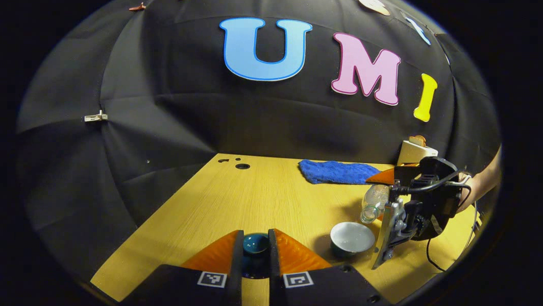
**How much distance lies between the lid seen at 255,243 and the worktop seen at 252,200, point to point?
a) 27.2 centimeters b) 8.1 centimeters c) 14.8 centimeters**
a

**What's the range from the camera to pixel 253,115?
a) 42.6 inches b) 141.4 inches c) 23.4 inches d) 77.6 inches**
c

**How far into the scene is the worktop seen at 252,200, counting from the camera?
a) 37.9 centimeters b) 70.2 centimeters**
a

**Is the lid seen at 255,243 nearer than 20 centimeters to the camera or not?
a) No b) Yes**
b

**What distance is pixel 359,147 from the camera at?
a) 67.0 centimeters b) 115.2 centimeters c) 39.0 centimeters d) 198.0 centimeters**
a

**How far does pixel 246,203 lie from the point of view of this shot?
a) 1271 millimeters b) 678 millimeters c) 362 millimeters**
c

